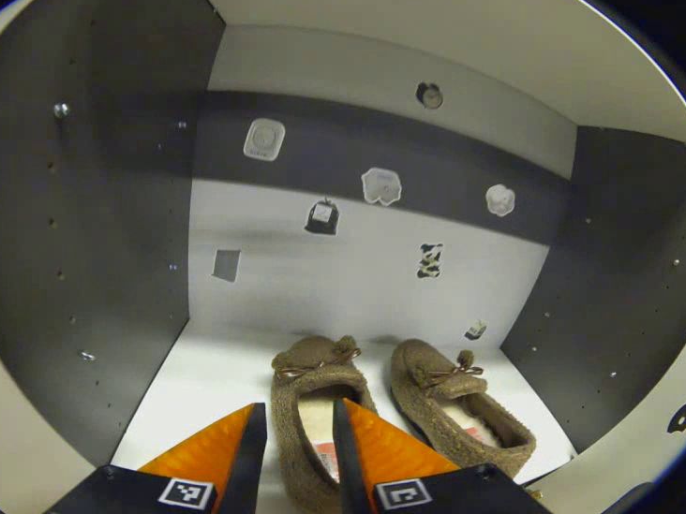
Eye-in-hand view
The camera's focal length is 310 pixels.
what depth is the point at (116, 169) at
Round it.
The depth is 15cm.
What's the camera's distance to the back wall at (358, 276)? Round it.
36cm.
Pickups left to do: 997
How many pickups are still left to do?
997 pickups
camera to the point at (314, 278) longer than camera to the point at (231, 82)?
yes
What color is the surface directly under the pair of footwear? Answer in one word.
White
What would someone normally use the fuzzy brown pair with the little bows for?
They are worn on the feet to keep them warm and comfortable.
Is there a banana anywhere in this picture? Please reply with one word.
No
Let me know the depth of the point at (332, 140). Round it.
29cm.
